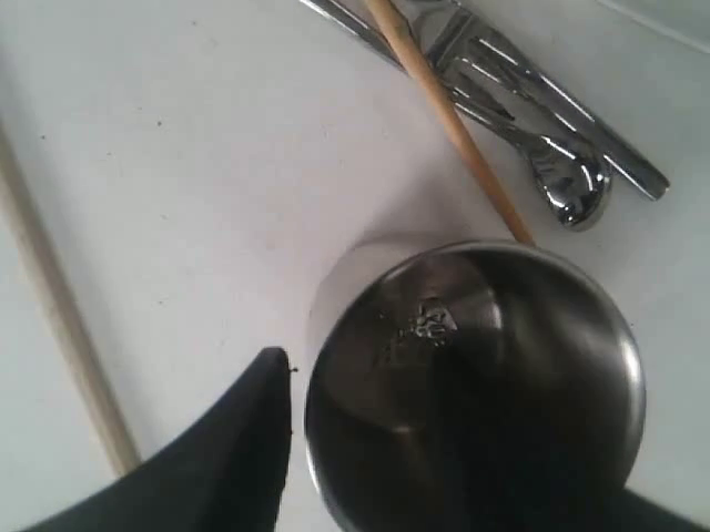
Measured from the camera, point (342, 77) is 19.3 cm away.
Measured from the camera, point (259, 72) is 18.9 cm away.
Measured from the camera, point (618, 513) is 6.2 cm away.
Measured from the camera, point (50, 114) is 18.1 cm away.
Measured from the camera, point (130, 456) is 18.8 cm away.
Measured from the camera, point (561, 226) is 20.6 cm away.
